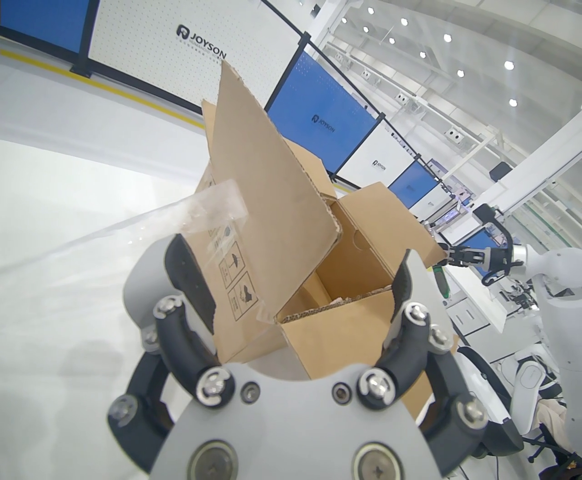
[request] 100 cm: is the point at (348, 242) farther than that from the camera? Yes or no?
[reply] no
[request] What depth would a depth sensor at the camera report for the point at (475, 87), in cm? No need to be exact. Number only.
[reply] 507
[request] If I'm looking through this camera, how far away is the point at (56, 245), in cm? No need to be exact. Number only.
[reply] 26
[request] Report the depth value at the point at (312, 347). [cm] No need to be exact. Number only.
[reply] 18
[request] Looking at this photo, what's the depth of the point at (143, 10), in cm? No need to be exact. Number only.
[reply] 139
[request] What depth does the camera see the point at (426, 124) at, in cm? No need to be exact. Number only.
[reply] 547
